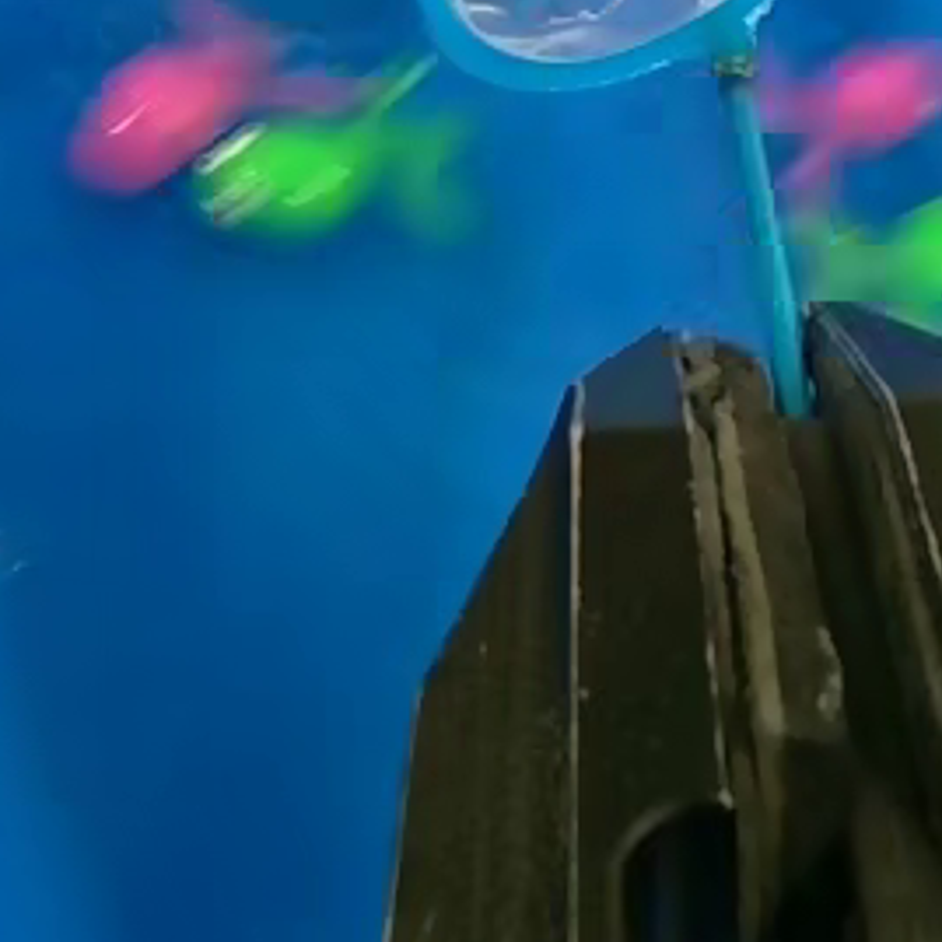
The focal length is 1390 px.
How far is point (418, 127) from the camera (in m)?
0.223
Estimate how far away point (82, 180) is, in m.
0.210
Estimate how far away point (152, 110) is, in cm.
20.8
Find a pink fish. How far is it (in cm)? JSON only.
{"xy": [877, 92], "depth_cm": 23.8}
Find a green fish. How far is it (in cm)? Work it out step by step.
Pixel: (292, 180)
Edge pixels: (225, 226), (462, 140)
Size in the image = √((462 - 225)² + (226 - 140)²) = 252 px
Real size ≈ 3.9 cm
Distance = focal length · real size / size in the image = 1390 · 3.9 / 252 = 21.5 cm
